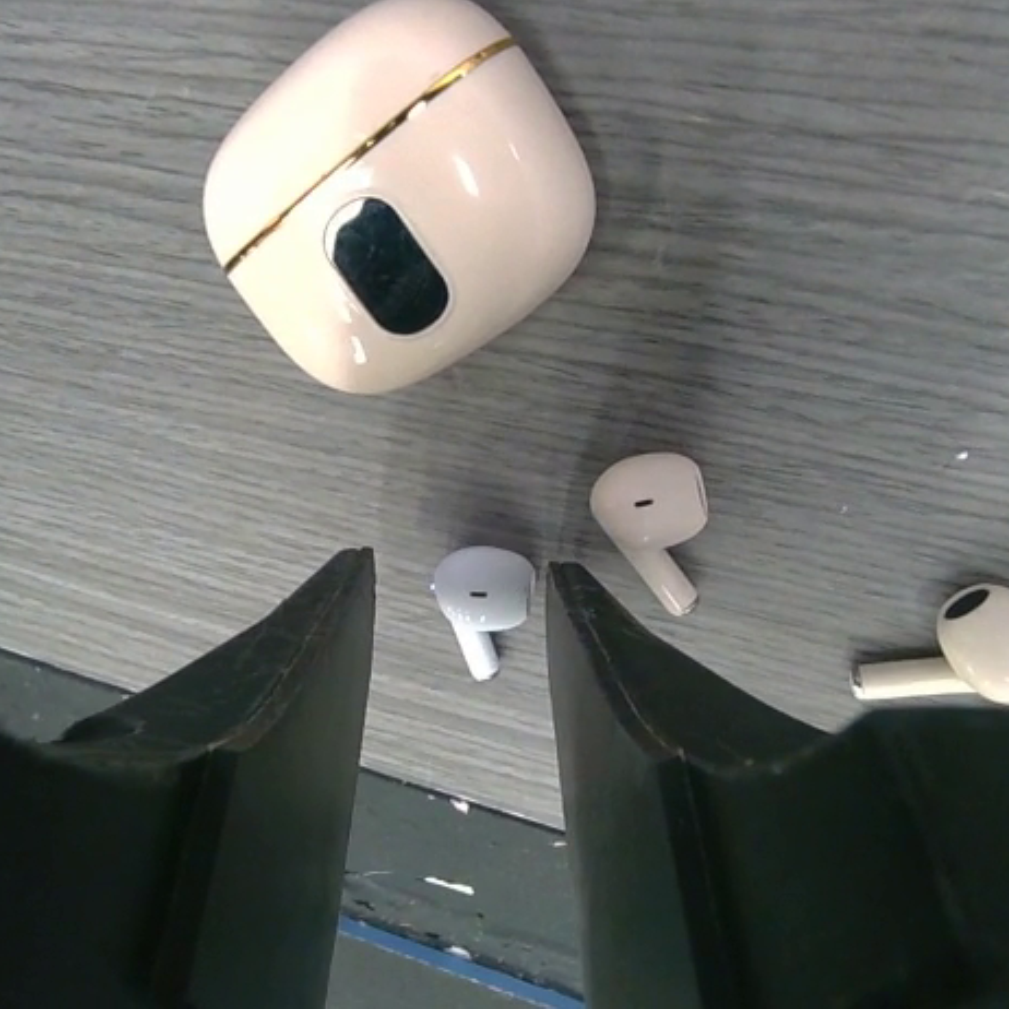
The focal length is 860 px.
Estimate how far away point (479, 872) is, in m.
0.203
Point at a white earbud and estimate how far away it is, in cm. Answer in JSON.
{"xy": [1005, 654], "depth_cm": 12.3}
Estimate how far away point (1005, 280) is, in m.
0.112
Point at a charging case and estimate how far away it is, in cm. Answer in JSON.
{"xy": [398, 199], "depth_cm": 10.7}
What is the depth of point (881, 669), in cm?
14.1
